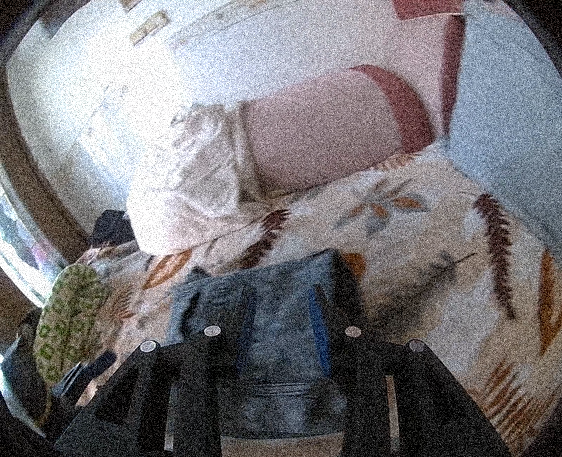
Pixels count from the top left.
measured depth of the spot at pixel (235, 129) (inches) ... 17.6
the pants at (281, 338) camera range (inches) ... 6.1
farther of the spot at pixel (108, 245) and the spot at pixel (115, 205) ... spot at pixel (115, 205)
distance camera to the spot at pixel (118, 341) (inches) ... 13.2
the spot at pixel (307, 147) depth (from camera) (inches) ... 17.1
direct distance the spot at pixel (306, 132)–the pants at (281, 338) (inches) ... 16.0
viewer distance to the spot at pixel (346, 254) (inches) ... 11.5
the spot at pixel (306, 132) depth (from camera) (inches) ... 16.7
